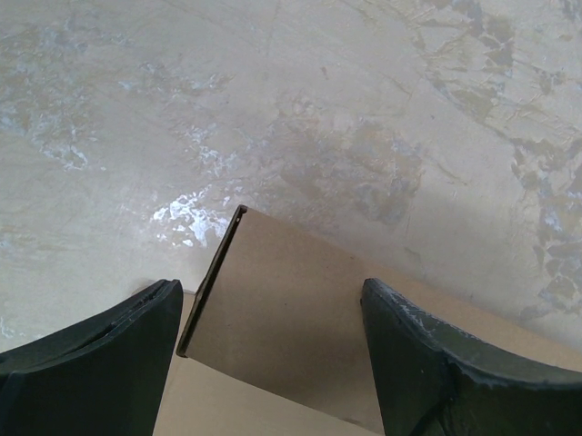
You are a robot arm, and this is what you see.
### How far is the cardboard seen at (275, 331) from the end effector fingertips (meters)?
0.016 meters

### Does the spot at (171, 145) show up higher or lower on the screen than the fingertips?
higher

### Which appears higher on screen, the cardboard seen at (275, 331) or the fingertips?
the fingertips

